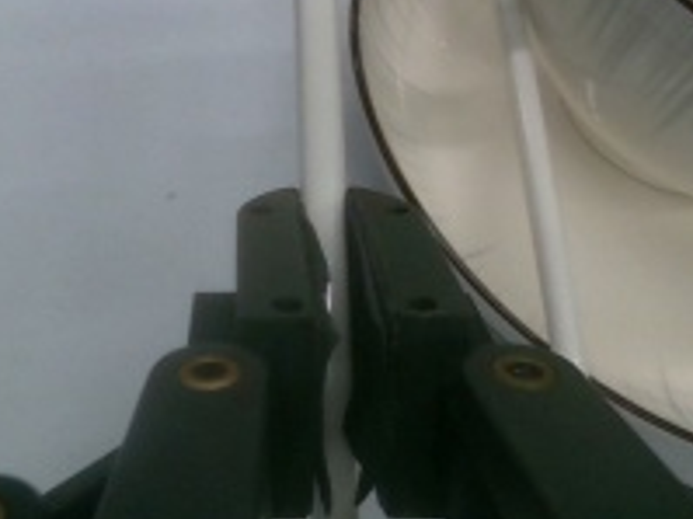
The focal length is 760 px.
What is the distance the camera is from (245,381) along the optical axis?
2.76 inches

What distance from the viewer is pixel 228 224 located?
0.567ft

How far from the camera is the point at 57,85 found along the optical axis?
178 mm

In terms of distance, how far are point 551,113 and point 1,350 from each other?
14.7cm

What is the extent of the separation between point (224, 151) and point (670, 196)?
0.371 ft

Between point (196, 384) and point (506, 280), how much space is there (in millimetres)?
119

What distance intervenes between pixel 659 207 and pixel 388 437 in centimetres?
14.4

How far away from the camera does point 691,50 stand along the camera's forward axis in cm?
13.8

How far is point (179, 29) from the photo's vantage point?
196mm

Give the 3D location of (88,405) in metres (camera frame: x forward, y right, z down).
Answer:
(0.145, -0.051, 0.029)

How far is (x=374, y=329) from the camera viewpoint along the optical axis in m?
0.08

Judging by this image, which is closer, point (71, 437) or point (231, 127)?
point (71, 437)

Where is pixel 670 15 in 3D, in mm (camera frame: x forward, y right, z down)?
(137, 56, -43)

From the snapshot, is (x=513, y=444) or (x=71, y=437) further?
(x=71, y=437)

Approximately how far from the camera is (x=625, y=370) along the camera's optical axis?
17.5 centimetres

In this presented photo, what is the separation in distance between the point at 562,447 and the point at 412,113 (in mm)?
136

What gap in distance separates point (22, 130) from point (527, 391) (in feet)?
0.47

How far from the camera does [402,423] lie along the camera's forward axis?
7.8cm

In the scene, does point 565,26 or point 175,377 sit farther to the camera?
point 565,26

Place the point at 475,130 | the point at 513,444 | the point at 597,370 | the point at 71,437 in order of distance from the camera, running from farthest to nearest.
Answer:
the point at 475,130 > the point at 597,370 > the point at 71,437 > the point at 513,444

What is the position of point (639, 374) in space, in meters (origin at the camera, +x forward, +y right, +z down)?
(0.175, 0.063, 0.025)

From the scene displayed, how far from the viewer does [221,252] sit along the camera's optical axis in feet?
0.55

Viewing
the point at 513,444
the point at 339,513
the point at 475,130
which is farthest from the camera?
the point at 475,130
